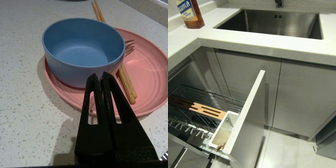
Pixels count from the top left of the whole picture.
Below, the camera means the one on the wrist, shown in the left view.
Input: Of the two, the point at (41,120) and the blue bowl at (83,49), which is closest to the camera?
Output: The point at (41,120)
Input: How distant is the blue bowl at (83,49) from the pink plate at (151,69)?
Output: 113 mm
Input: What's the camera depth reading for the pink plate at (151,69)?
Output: 240 mm
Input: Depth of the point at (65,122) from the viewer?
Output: 184 mm
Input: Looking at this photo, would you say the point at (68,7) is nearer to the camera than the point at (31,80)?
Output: No
